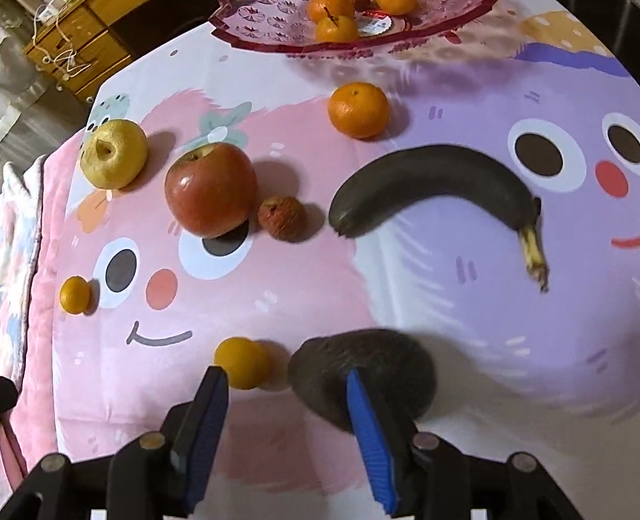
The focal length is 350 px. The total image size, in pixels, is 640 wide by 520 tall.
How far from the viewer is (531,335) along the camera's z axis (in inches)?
6.80

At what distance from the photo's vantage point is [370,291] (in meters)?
0.21

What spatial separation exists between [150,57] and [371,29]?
0.33 m

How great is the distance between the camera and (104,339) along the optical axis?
0.25 m

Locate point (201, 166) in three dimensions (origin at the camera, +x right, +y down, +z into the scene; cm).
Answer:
(-7.4, -6.1, 20.6)

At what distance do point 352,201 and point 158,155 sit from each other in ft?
0.71

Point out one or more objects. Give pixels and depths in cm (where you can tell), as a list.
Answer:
- avocado (366, 362)
- cartoon-face tablecloth (538, 325): 17.3 cm

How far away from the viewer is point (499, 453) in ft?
0.51

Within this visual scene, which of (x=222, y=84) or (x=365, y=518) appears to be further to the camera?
(x=222, y=84)

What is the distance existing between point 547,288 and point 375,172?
13.0cm

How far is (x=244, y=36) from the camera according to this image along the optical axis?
255 millimetres

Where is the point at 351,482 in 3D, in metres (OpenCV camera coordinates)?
(0.021, 0.129, 0.171)

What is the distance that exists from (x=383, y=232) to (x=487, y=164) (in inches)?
3.18

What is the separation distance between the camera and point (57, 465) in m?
0.05

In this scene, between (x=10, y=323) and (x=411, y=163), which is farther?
(x=10, y=323)

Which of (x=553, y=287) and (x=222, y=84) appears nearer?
(x=553, y=287)

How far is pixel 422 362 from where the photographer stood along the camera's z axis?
14.9 centimetres

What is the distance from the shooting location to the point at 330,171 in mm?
244
